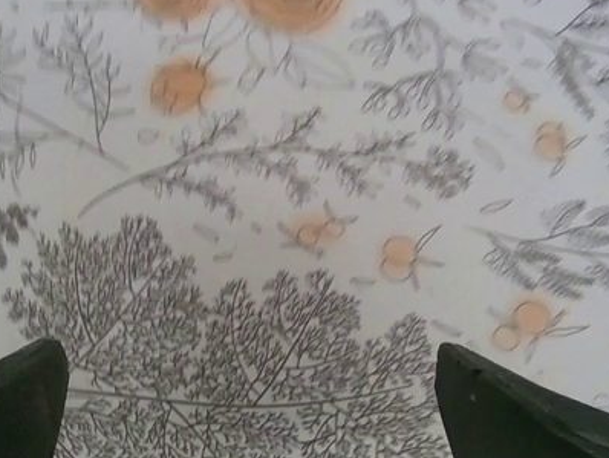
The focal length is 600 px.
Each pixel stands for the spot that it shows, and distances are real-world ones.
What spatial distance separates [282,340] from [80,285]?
0.067 metres

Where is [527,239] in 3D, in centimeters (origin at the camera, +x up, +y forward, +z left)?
(-0.4, 20.9, -7.4)

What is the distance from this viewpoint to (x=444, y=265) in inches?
7.97

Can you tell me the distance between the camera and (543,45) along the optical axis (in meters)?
0.229

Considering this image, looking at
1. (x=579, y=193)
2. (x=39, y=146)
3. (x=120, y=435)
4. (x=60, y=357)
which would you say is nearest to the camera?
(x=60, y=357)

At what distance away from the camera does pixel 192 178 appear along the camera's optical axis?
199 mm

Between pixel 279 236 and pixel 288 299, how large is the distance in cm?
2.1

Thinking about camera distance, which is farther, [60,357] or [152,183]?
[152,183]

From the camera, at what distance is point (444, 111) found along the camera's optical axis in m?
0.217

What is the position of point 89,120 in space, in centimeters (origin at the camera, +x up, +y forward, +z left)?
(3.7, 20.0, 7.3)

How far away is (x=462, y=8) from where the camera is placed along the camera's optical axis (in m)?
0.229

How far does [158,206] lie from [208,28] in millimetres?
67

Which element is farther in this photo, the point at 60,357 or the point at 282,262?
the point at 282,262

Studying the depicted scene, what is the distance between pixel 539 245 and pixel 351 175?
67 millimetres

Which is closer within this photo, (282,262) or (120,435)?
(120,435)

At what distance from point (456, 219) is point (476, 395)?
0.094 meters

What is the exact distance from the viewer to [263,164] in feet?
0.667

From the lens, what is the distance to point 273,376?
0.185 m

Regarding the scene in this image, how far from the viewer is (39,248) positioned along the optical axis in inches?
7.32

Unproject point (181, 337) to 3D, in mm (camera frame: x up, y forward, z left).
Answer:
(-34, 185, 39)

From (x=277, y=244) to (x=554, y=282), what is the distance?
0.093 meters

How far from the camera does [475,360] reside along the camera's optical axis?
0.424 feet

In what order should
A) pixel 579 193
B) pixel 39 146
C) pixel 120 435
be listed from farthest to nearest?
pixel 579 193 → pixel 39 146 → pixel 120 435
